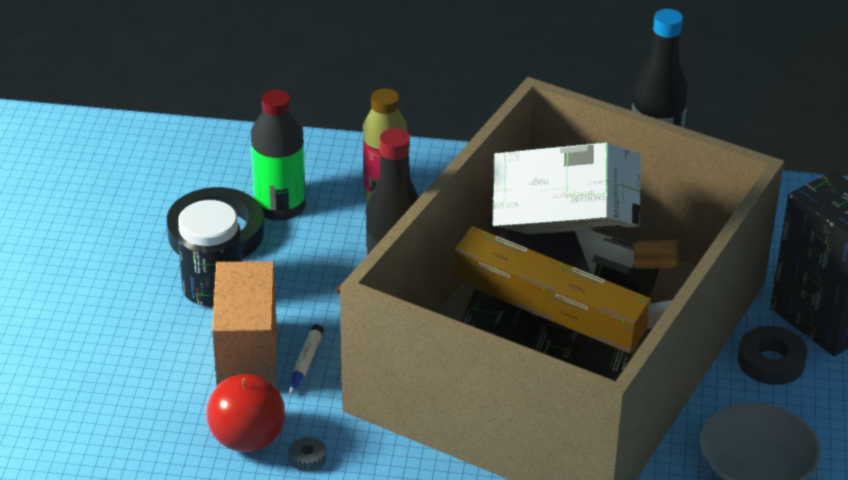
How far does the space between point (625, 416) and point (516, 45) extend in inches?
72.88

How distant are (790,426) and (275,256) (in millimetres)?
600

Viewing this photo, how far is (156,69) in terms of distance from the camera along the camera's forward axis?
3.614m

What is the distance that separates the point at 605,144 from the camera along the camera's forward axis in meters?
2.023

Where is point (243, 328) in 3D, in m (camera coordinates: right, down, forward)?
(-0.181, 0.089, 2.051)

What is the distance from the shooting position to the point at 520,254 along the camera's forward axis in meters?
2.067

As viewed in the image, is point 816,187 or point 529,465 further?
point 816,187

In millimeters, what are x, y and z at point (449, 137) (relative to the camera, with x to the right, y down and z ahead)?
(43, -174, 3472)

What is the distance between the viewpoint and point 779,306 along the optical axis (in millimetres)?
2199

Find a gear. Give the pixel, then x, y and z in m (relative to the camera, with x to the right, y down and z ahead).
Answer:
(312, 451), at (-0.111, 0.210, 2.038)

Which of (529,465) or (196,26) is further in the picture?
(196,26)

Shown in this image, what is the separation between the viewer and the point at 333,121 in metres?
3.503

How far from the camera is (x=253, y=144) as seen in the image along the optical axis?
2.270 m

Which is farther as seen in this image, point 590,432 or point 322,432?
point 322,432

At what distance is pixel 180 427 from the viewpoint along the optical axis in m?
2.069

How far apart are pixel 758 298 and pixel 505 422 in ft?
1.309

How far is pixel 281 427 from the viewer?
2.027 meters

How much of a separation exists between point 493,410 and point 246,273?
316 mm

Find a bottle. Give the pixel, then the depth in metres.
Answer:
[278,159], 2.264 metres
